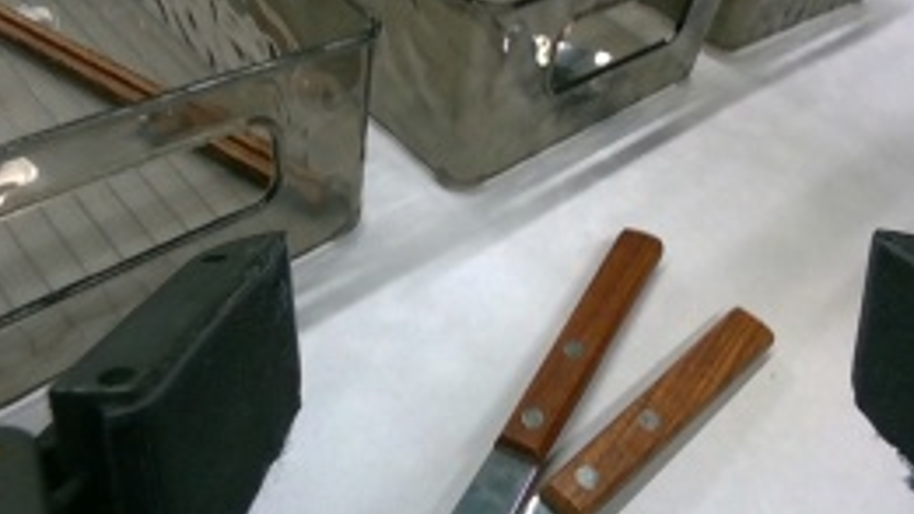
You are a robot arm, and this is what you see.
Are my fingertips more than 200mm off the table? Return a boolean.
false
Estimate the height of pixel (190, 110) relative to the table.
roughly 72mm
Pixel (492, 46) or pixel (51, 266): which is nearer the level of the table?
pixel (51, 266)
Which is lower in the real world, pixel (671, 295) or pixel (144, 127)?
pixel (671, 295)
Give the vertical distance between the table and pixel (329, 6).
roughly 71mm
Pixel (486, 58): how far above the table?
roughly 58mm
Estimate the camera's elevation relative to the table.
roughly 187mm
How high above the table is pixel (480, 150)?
roughly 19mm
